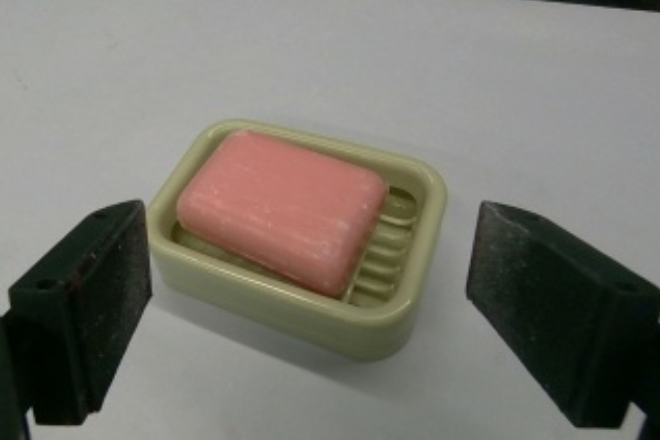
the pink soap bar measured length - 0.074 meters
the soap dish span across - 0.120 meters
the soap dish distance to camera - 0.163 meters
